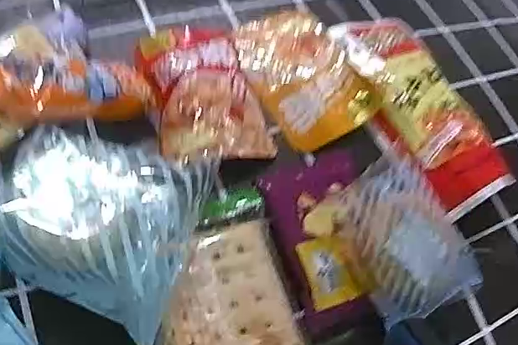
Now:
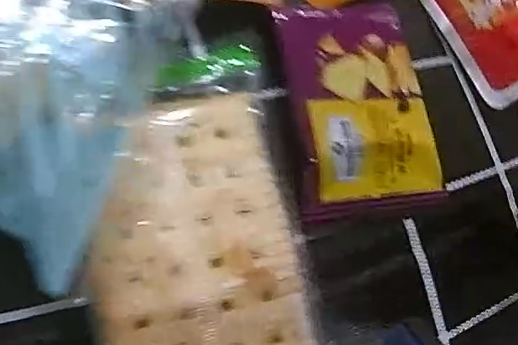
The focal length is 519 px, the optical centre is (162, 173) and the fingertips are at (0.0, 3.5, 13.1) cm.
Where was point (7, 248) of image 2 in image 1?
[110, 331]
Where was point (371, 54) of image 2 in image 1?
[336, 198]
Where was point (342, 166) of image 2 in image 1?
[326, 283]
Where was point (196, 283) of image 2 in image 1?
out of view
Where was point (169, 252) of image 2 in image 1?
[212, 326]
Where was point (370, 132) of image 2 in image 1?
[341, 257]
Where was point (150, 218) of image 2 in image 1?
[199, 306]
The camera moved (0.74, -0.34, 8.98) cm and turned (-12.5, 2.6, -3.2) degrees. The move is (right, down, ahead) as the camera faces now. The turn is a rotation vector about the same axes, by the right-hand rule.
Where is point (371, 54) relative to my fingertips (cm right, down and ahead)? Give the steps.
In image 1: (336, 198)
Lens distortion: too large to triangulate
Depth ≈ 19.0 cm
Right of the camera ≈ 8.3 cm
Down from the camera ≈ -4.8 cm
From the fingertips = (right, down, depth) - fingertips = (8.3, -4.8, 19.0) - (0.0, 3.5, 13.1) = (8.3, -8.3, 5.9) cm
Between the fingers? no
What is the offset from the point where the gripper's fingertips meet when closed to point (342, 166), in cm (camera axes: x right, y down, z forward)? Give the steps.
In image 1: (326, 283)
Lens distortion: small
Corrected for the turn = (326, 283) rotated by (12.5, -2.6, 3.2) degrees = (294, 176)
Disparity in x = 294 - 342 = -48 px
Pixels from centre = 294 - 162 = 132 px
Depth = (focal length × move right - pixels from centre × move ahead) / disparity = (519 × 0.74 - 132 × 8.98) / (-48) = (384.06 - 1185.36) / (-48) = -801.3 / (-48) = 16.7 cm
Right of the camera ≈ 6.1 cm
Down from the camera ≈ -0.3 cm
From the fingertips = (right, down, depth) - fingertips = (6.1, -0.3, 16.7) - (0.0, 3.5, 13.1) = (6.1, -3.8, 3.6) cm
Between the fingers? no
